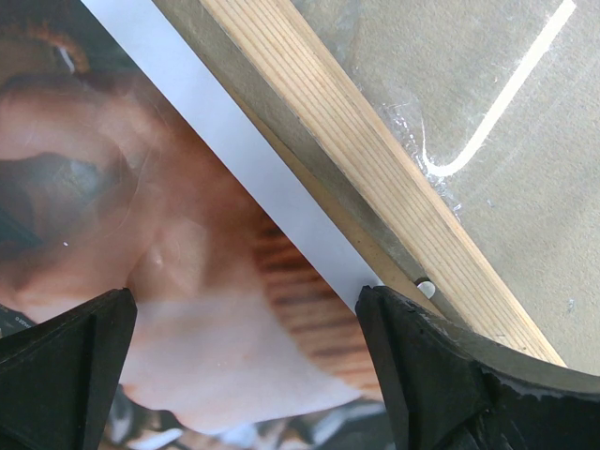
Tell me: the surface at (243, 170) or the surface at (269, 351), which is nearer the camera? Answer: surface at (243, 170)
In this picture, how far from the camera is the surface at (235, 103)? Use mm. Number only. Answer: 132
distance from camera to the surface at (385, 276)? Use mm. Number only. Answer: 157
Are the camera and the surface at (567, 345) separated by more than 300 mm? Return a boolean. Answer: false
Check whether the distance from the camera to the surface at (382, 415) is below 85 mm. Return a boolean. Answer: false
